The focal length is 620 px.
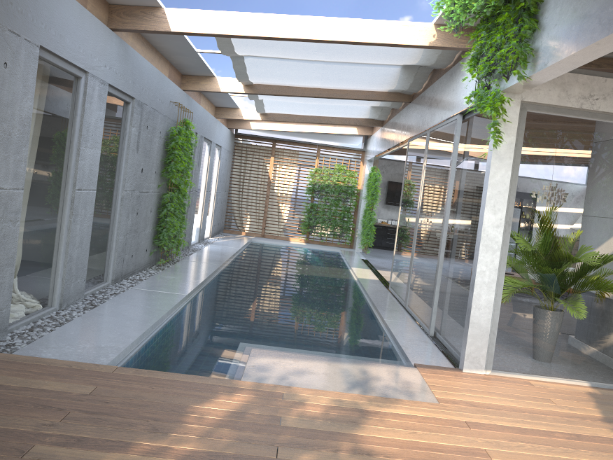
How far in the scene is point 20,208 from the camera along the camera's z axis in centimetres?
530

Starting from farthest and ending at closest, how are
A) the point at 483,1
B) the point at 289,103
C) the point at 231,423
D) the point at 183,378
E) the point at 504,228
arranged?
the point at 289,103
the point at 504,228
the point at 483,1
the point at 183,378
the point at 231,423

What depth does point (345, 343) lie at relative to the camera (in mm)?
6951

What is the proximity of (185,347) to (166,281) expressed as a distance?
3297 mm

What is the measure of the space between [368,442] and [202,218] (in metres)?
11.6

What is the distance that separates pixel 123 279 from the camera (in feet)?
28.8

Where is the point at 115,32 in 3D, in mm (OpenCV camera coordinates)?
(-2260, -2341, 7369)

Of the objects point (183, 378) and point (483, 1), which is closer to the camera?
point (183, 378)

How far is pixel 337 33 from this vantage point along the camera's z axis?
7.06 m

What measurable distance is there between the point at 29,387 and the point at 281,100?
30.6 feet

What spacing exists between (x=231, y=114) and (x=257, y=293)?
7139 mm

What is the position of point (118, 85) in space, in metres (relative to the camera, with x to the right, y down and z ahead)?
(-2.24, -1.72, 7.42)

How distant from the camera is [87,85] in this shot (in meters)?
6.43

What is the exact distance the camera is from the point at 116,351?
5.34 meters

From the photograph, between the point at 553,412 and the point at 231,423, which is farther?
the point at 553,412

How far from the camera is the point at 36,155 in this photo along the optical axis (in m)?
5.64

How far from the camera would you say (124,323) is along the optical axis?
6.31 meters

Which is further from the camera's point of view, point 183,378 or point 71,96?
point 71,96

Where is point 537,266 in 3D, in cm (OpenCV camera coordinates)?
(225, 35, 598)

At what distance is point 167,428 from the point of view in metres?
3.81

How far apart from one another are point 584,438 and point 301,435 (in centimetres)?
214

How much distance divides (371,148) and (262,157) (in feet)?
13.3

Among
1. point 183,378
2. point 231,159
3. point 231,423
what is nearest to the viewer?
point 231,423
